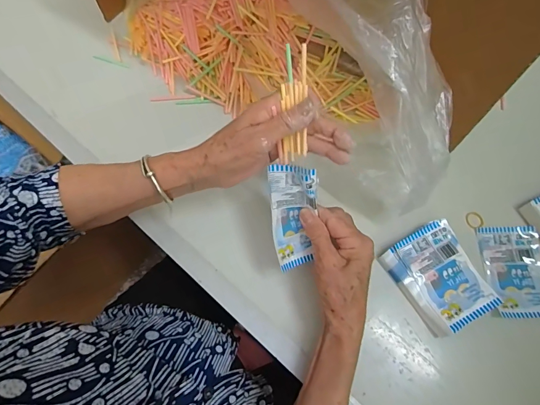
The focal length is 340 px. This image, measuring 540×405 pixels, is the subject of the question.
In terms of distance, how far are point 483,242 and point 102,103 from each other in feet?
1.741

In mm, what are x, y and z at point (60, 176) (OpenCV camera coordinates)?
(-199, -24, 332)

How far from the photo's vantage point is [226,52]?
1.565 ft

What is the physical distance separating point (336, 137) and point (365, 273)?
0.127m

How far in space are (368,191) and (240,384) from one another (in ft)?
0.907

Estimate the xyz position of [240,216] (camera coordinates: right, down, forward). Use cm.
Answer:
(-3.6, 1.8, 43.2)

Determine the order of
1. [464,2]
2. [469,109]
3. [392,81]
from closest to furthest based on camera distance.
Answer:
1. [392,81]
2. [464,2]
3. [469,109]

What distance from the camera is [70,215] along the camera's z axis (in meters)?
0.336

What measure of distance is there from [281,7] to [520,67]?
0.312m

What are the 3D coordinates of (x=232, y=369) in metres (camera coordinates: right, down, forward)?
(-0.045, 0.205, 0.424)

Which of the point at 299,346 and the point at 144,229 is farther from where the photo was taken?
the point at 144,229

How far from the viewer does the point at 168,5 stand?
49.4 cm

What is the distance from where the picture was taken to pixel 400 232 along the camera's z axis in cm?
39.7

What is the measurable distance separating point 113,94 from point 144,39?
0.095 meters

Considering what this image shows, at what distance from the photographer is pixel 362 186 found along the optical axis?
0.396 metres

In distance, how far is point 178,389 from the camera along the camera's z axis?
32.2cm

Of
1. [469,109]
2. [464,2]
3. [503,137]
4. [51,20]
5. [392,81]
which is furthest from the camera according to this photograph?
[51,20]

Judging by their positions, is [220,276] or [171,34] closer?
[220,276]

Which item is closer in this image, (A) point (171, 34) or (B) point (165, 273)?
(A) point (171, 34)

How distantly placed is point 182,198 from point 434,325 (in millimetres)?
323

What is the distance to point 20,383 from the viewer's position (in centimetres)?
22.9

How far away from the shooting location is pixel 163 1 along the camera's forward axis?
49.4cm

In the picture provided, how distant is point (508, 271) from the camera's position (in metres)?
0.388
